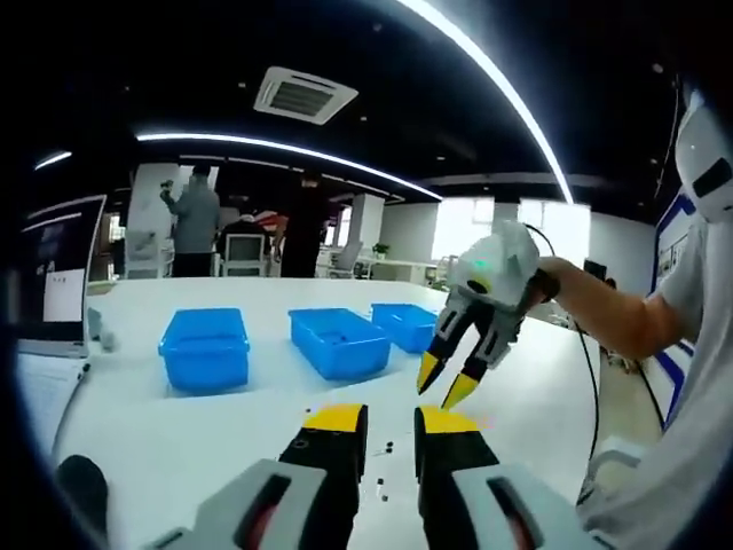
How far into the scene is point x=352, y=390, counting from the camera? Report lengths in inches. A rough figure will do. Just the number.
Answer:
12
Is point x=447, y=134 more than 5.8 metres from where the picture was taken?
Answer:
no
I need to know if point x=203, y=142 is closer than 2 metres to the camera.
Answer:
no
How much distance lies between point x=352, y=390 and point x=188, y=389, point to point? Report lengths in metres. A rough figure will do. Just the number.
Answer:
0.21
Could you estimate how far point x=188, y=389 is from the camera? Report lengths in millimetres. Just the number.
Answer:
203
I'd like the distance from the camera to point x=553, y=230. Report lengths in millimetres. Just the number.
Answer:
3712
